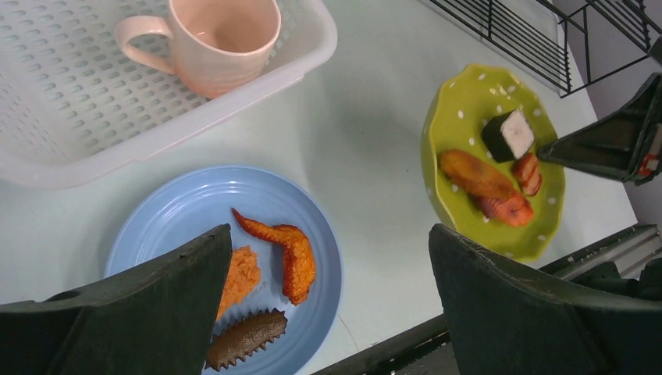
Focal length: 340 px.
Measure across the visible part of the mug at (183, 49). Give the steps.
Actual size ≈ 11.3 cm
Opposite edges: (120, 49), (271, 49)
Size in the image = 271 − 120 = 151 px
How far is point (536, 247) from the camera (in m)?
0.326
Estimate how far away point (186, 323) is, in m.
0.102
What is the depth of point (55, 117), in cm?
27.5
